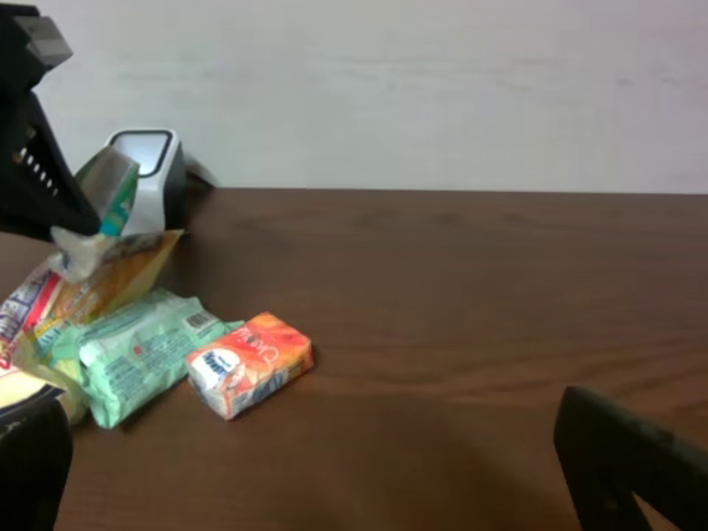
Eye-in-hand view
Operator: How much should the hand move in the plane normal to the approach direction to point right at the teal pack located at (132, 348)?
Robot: Left: 11.1 cm / down: 10.6 cm
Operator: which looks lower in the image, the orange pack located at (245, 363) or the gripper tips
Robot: The gripper tips
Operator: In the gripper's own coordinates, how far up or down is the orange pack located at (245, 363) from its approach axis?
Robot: Down: 11.0 cm
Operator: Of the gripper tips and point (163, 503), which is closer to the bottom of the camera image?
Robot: Point (163, 503)
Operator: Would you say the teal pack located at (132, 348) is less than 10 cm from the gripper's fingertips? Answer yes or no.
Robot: No
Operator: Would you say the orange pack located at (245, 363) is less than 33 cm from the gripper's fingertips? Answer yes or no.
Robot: Yes
